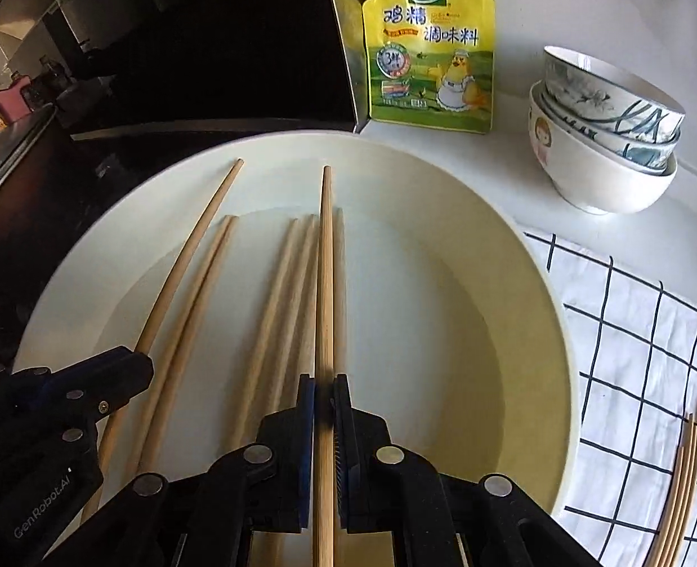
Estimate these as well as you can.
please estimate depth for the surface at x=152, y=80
I'd estimate 35.5 cm.

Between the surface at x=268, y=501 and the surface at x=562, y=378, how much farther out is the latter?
The surface at x=562, y=378 sits 4.1 cm further back.

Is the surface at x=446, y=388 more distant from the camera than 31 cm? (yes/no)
no

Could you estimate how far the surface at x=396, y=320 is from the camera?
The depth is 18.2 cm.

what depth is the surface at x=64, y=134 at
20.3 cm.

